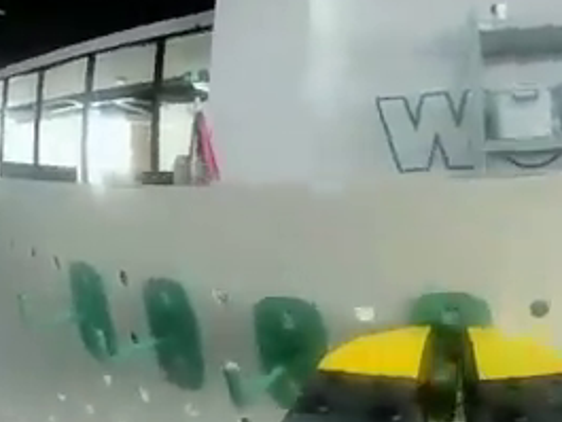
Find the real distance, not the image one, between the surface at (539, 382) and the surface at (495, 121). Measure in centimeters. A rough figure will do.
roughly 190 cm

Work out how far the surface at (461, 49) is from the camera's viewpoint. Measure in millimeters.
Close to 2351 mm.

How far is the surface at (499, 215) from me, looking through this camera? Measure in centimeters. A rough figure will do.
Maybe 11 cm.

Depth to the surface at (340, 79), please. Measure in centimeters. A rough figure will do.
It's roughly 271 cm from the lens.

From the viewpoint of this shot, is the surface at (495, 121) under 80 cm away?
no

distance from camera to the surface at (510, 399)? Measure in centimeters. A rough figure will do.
About 10 cm.

